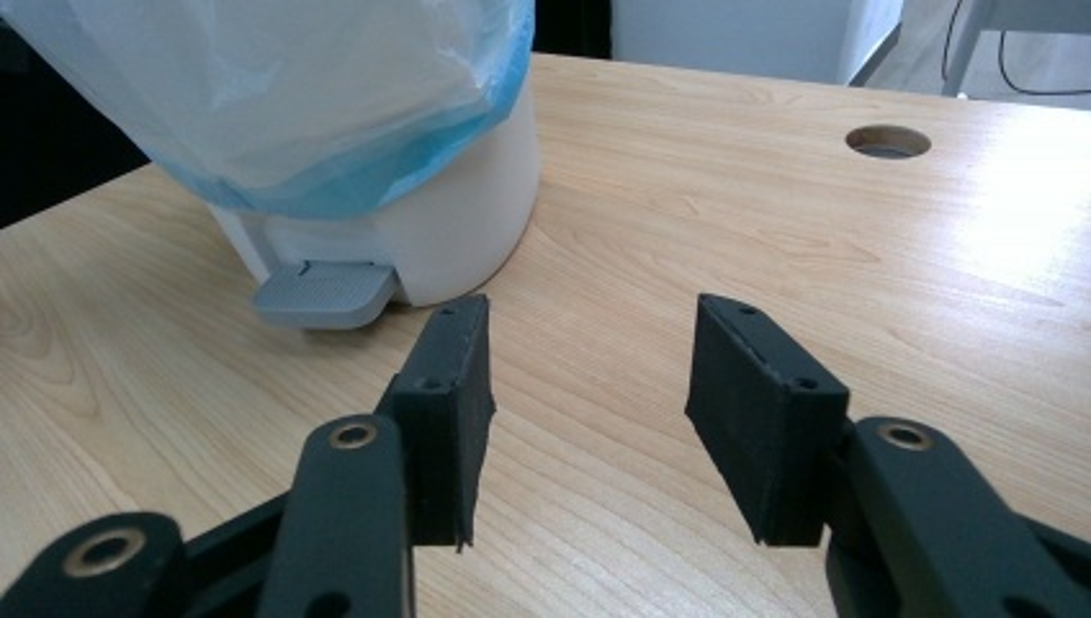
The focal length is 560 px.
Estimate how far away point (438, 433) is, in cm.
7.4
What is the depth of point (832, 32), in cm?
150.4
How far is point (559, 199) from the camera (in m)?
0.368
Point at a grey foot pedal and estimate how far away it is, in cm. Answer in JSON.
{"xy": [320, 294], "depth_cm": 26.9}
